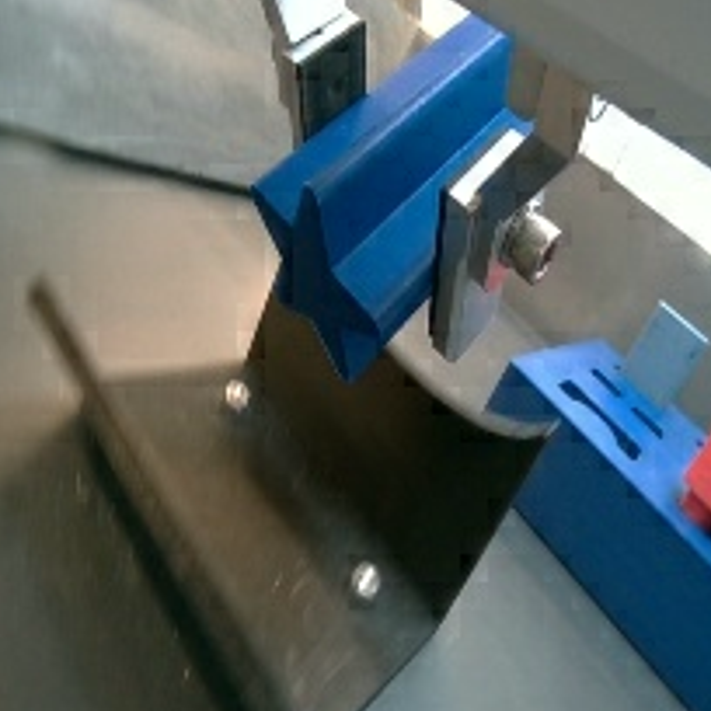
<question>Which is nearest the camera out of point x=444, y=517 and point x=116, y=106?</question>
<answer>point x=444, y=517</answer>
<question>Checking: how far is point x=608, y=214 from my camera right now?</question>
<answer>56.6 cm</answer>
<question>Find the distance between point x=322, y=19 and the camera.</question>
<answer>13.4 cm</answer>
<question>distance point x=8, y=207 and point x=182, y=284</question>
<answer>7.9 cm</answer>
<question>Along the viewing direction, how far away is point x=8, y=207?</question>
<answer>24.6 cm</answer>
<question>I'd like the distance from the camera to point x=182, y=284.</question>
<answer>27.9 cm</answer>
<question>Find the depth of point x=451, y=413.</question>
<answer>19.0 cm</answer>
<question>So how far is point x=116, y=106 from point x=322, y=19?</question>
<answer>24.2 cm</answer>
